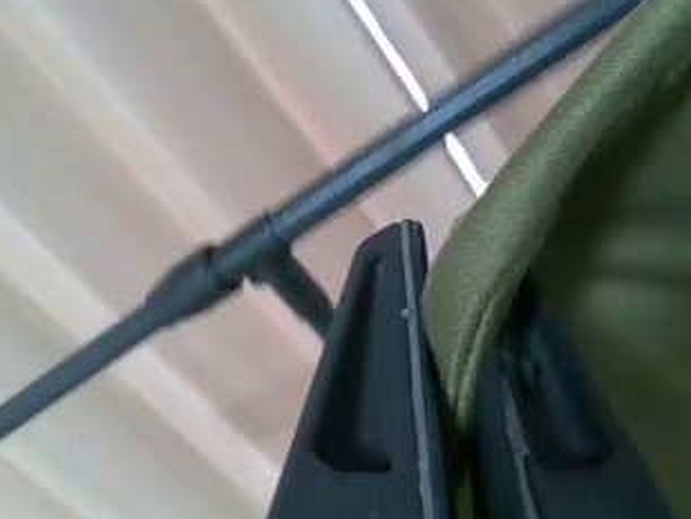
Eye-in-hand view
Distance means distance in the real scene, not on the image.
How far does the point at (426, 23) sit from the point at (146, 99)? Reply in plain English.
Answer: In the real scene, the point at (146, 99) and the point at (426, 23) are separated by 26.3 cm, point to point.
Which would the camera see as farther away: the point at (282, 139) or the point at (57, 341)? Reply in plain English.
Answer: Between the point at (57, 341) and the point at (282, 139), the one that lies farther from the camera is the point at (57, 341).
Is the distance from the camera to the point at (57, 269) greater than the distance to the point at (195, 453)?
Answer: nope
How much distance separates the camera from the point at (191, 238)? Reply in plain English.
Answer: Relative to the camera, the point at (191, 238) sits at a depth of 75.2 cm.
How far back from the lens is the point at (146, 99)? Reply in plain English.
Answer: The photo places the point at (146, 99) at a depth of 67.9 cm.
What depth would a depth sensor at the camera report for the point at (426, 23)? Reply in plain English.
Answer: The z-distance from the camera to the point at (426, 23) is 63.2 cm.
